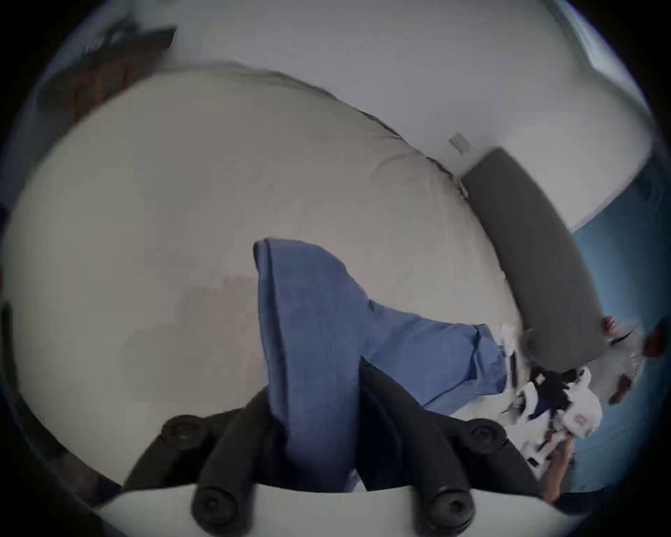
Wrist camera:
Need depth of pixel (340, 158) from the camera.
52.2 cm.

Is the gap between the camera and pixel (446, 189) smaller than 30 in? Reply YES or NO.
NO.

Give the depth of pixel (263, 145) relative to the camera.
39.7 cm.

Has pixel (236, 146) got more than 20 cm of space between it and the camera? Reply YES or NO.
YES.

